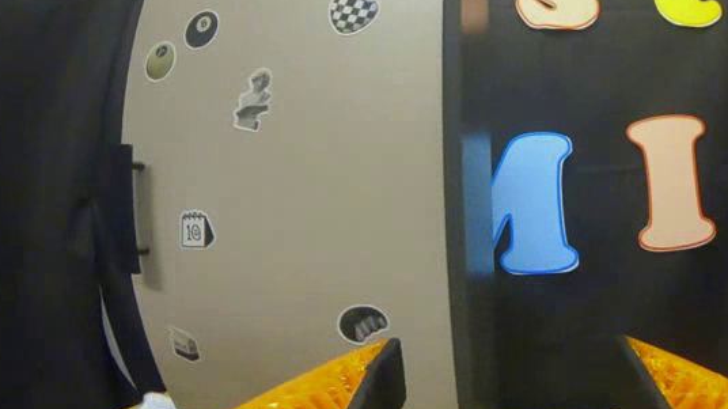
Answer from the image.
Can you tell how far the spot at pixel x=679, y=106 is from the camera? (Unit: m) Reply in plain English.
Relative to the camera, the spot at pixel x=679, y=106 sits at a depth of 0.681 meters.

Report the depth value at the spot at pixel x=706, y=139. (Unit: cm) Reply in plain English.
Looking through the camera, the spot at pixel x=706, y=139 is about 65.2 centimeters away.

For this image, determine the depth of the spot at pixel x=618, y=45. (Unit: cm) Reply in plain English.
The camera is separated from the spot at pixel x=618, y=45 by 74.5 centimeters.

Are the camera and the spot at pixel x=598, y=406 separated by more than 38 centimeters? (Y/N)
Y

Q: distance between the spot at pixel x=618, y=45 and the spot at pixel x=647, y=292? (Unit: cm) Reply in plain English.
Taking depth into account, the spot at pixel x=618, y=45 and the spot at pixel x=647, y=292 are 60.5 centimeters apart.

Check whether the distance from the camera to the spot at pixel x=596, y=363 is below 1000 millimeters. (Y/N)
Y

